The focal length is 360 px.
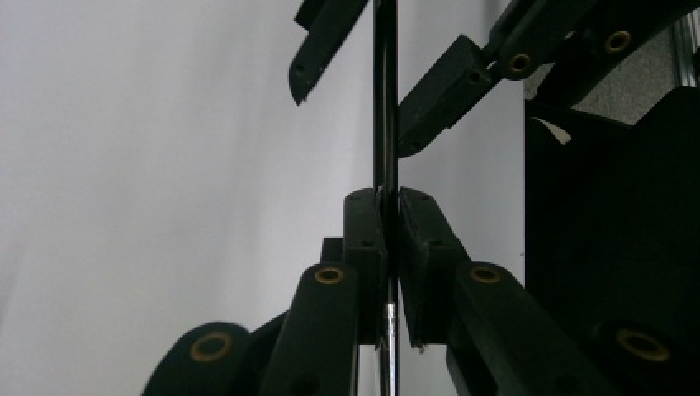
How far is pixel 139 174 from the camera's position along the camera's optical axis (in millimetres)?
207

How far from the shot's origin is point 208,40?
232 mm

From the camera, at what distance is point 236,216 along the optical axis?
205 mm

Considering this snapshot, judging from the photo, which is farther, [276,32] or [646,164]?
[646,164]

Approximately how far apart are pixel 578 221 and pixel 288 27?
0.250 m

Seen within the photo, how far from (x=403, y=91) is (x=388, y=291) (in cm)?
17.0

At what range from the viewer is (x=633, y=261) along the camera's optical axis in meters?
0.226

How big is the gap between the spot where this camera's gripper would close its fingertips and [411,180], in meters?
0.110

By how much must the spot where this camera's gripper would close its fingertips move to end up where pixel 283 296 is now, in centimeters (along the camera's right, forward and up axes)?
(-4.7, 8.3, -4.7)

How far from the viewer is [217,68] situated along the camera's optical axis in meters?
0.227

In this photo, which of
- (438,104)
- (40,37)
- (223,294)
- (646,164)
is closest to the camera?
(438,104)

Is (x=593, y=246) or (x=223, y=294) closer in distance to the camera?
(x=223, y=294)

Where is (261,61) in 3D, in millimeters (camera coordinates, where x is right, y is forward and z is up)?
(-57, 231, 88)

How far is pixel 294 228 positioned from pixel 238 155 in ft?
0.183

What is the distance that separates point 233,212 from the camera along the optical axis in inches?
8.10

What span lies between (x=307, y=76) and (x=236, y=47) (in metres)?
0.151

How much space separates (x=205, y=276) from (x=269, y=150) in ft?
0.264

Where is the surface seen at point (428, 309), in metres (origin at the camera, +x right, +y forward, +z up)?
(0.016, 0.075, -0.023)

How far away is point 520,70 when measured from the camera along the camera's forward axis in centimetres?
10.1

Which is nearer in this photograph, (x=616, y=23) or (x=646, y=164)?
(x=616, y=23)

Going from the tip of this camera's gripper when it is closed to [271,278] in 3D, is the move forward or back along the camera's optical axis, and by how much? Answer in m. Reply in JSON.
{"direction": "forward", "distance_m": 0.085}

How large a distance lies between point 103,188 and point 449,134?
0.209 metres

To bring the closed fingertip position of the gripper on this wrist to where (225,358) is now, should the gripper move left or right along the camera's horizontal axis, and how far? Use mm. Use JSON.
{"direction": "left", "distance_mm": 28}

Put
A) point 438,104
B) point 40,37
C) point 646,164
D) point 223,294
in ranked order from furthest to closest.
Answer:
point 646,164 > point 40,37 > point 223,294 > point 438,104

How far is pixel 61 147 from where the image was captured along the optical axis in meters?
0.207

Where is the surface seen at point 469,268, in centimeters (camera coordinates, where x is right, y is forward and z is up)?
(2.3, 6.8, -1.3)

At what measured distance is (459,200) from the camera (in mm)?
218
